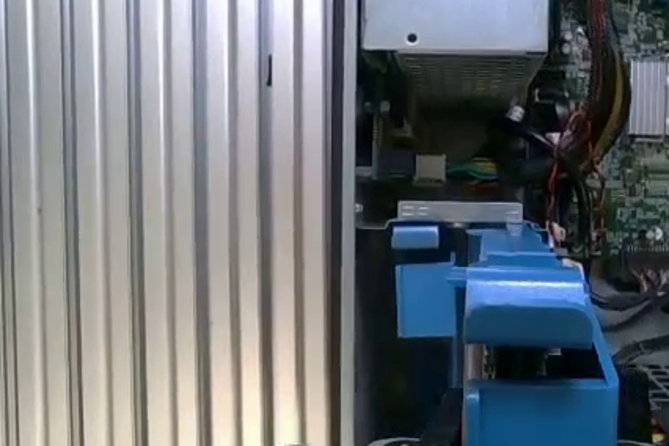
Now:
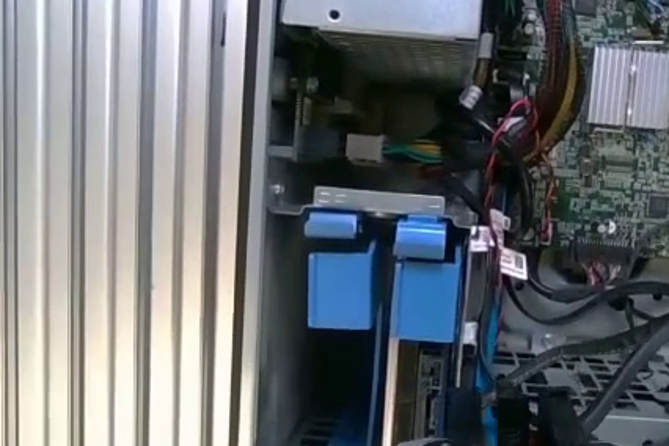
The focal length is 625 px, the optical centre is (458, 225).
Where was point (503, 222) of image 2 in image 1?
[559, 232]
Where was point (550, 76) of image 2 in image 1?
[597, 88]
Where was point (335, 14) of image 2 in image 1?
[413, 38]
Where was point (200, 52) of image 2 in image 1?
[249, 93]
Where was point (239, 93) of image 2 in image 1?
[289, 129]
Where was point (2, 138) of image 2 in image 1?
[63, 188]
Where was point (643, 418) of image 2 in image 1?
out of view
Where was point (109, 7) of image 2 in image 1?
[161, 56]
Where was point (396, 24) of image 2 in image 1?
[470, 43]
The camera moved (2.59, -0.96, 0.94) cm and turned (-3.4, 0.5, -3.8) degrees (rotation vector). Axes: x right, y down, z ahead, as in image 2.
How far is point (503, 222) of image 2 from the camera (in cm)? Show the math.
Match in image 1: (559, 232)
Lens distortion: small
With the camera's turn undone = (559, 232) rotated by (3.4, -0.5, 3.8) degrees = (554, 201)
Shift in x = 554 - 503 = 51 px
Pixels from centre = 554 - 458 = 96 px
Depth = (focal length * move right - pixels from centre * move ahead) / shift = (625 * 2.59 - 96 * 0.94) / 51 = (1618.75 - 90.24) / 51 = 1528.51 / 51 = 30.0 cm
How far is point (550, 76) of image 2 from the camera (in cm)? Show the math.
Match in image 1: (597, 88)
Lens distortion: small
With the camera's turn undone = (597, 88) rotated by (3.4, -0.5, 3.8) degrees = (603, 58)
Shift in x = 603 - 550 = 53 px
Pixels from centre = 603 - 458 = 145 px
Depth = (focal length * move right - pixels from centre * move ahead) / shift = (625 * 2.59 - 145 * 0.94) / 53 = (1618.75 - 136.3) / 53 = 1482.45 / 53 = 28.0 cm
